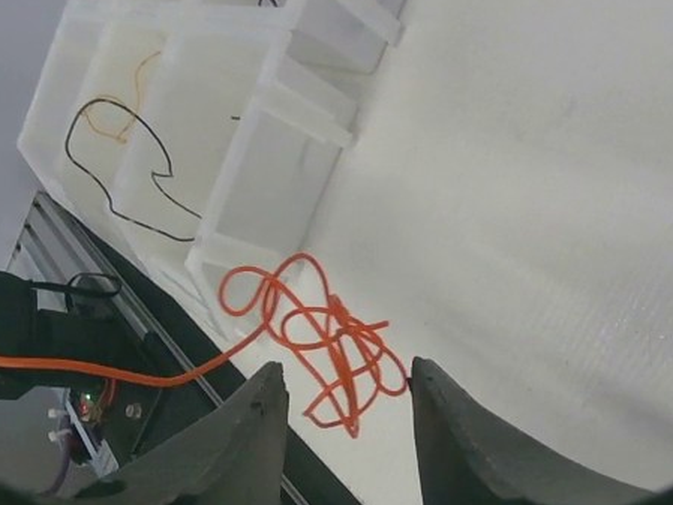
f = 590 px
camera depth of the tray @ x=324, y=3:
0.333 meters
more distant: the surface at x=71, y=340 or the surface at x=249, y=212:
The surface at x=71, y=340
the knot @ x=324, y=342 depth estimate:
0.346 meters
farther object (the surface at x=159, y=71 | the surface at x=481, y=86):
The surface at x=159, y=71
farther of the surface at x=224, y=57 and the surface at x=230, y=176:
The surface at x=224, y=57
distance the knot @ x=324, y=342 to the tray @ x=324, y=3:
0.190 meters
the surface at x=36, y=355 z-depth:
0.434 meters
